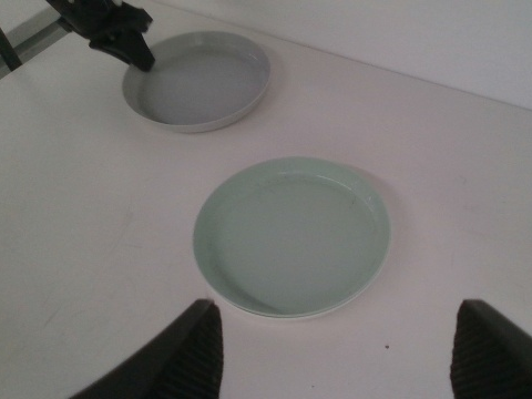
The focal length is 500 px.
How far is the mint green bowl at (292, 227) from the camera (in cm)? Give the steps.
Real size ~ 18.8 cm
Opposite edges: (194, 237), (389, 237)
Size in pixels = 389 - 194 = 195 px
Depth = focal length * real size / size in pixels = 500 * 18.8 / 195 = 48.2 cm
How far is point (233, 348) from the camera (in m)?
0.439
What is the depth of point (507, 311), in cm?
44.3
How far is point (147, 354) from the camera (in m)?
0.088
